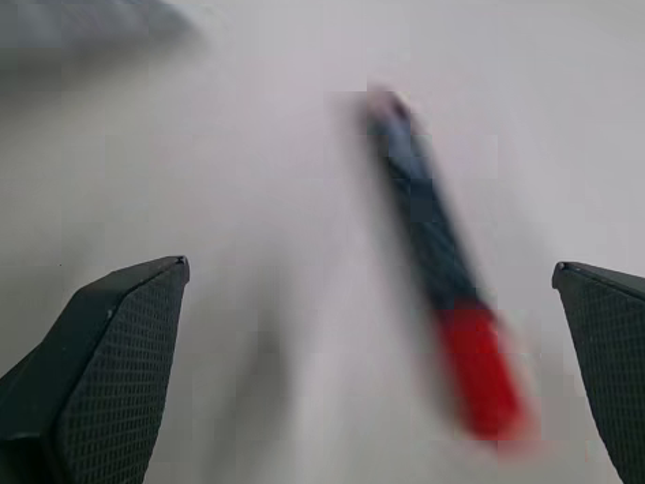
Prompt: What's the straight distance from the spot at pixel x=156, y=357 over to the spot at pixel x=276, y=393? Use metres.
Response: approximately 0.039 m

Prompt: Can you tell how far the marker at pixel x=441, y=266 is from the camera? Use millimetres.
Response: approximately 146 mm

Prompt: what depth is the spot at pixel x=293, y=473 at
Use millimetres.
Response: approximately 109 mm

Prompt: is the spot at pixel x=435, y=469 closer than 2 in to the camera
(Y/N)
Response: N

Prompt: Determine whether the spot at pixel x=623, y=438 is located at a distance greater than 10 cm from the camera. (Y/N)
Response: N

